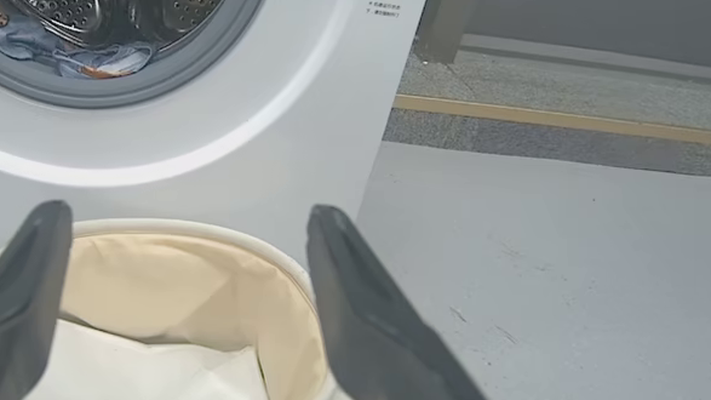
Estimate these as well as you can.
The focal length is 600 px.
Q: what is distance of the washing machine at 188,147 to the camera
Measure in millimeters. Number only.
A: 557
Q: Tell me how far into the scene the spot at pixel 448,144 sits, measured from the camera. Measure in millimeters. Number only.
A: 1382
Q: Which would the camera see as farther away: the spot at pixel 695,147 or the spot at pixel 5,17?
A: spot at pixel 695,147
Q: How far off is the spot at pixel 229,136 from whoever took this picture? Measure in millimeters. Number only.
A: 556
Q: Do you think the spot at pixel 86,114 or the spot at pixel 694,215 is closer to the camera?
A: spot at pixel 86,114
